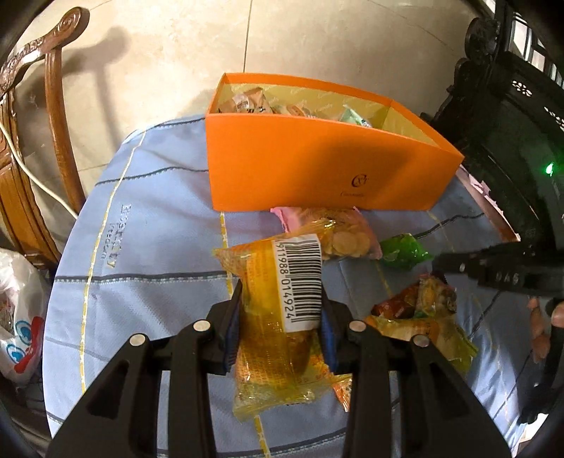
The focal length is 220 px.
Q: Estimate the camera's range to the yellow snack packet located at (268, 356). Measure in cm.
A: 9.5
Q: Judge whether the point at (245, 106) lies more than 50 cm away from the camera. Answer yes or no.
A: no
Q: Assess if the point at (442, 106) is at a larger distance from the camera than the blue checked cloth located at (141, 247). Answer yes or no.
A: yes
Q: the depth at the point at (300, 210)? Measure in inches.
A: 8.9
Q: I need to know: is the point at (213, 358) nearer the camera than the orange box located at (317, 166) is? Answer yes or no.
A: yes
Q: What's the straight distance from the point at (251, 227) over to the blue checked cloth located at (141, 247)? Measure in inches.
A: 4.8
